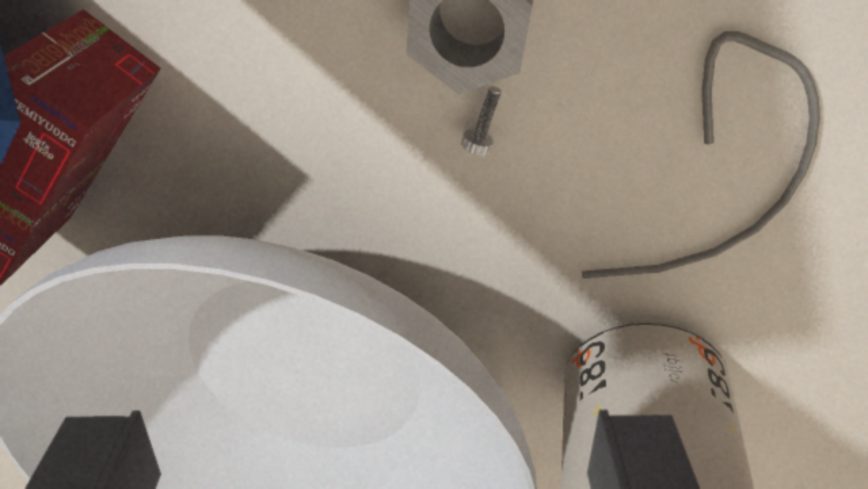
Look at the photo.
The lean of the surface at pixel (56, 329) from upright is 40 deg.
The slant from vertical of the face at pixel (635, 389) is 0 deg.
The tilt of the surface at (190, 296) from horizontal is 29 deg.
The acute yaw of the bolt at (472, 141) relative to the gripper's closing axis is 75 deg.
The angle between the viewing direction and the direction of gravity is 38 deg.
